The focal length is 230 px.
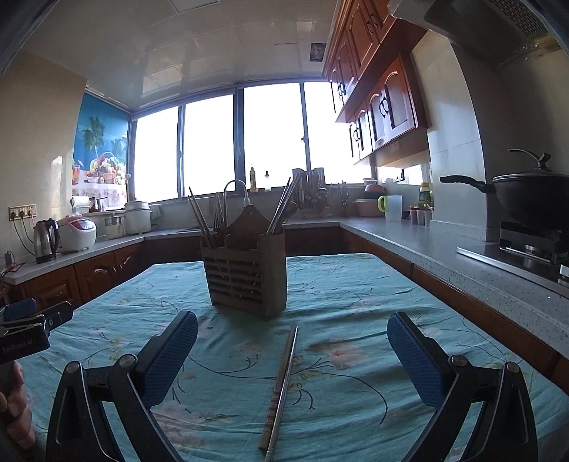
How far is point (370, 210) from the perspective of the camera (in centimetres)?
170.1

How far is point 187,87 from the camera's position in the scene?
6.379 ft

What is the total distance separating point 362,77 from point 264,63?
44.73 inches

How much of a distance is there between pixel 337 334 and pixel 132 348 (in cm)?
30.3

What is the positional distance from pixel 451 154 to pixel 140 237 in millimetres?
1934

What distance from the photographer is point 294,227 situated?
4.771 ft

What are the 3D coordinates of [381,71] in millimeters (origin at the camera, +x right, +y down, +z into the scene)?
(532, -916, 974)

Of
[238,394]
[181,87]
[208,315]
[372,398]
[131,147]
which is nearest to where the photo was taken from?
[372,398]

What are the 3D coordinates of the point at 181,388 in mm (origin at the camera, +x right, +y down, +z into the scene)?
(-114, 168, 185)

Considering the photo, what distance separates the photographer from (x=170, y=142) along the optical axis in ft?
7.061

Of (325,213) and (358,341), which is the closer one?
(358,341)

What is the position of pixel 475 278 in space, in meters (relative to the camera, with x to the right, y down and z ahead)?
(0.315, 0.072, 0.272)

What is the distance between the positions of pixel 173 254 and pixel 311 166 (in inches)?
57.65

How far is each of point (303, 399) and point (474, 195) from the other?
792 mm

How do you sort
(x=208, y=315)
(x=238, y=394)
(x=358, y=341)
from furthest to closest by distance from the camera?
1. (x=208, y=315)
2. (x=358, y=341)
3. (x=238, y=394)

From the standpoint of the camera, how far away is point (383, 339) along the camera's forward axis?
25.6cm

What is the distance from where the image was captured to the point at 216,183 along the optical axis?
220.0 cm

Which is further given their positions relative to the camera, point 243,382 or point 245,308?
point 245,308

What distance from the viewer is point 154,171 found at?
2.188 m

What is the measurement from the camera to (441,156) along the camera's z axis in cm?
73.7

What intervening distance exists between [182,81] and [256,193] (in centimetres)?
146.8

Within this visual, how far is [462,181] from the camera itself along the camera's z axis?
503 mm
